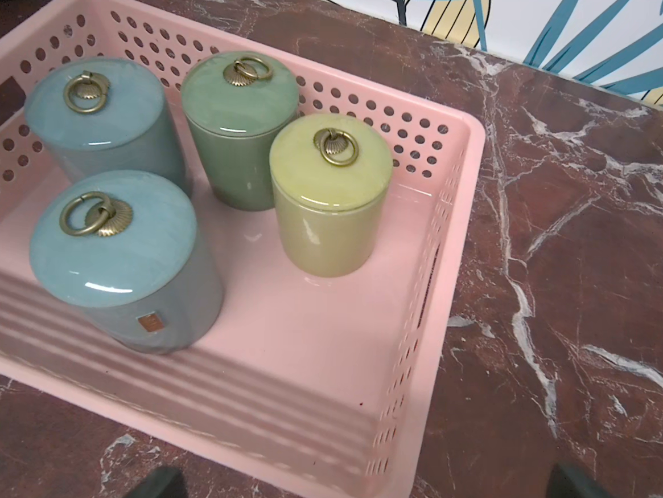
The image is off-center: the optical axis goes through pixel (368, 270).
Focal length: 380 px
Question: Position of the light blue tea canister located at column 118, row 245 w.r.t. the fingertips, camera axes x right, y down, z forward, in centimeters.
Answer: (-12.4, -6.0, 9.8)

